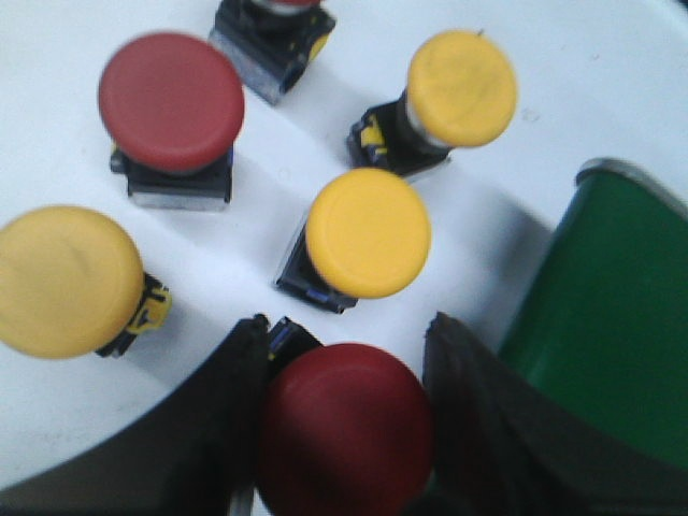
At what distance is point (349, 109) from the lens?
24.1cm

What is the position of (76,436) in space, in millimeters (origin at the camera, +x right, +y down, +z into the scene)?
(-97, 73, 193)

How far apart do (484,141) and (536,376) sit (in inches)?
3.02

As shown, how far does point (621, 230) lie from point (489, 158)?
85 mm

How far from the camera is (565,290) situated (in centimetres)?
17.7

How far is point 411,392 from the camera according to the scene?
0.111 m

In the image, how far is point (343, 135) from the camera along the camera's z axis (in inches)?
9.37

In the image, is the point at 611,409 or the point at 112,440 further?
the point at 611,409

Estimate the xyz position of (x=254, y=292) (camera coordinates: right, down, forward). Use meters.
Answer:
(-0.037, 0.024, 0.217)

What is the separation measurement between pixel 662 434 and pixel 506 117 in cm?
11.6

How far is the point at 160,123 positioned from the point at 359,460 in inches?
3.90

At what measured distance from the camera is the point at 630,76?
285 mm

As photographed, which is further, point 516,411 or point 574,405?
point 574,405

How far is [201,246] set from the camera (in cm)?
21.4

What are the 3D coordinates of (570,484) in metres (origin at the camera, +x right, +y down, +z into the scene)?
(0.026, 0.028, 0.060)

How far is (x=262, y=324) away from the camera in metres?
0.124

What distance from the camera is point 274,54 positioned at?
19.6 centimetres

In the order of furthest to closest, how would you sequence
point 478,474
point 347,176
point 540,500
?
point 347,176 → point 478,474 → point 540,500

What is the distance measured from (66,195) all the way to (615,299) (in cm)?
20.3

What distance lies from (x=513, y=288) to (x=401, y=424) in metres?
0.156

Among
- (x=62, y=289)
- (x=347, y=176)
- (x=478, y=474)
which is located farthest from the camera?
(x=347, y=176)

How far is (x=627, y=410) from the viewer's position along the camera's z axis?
0.173m
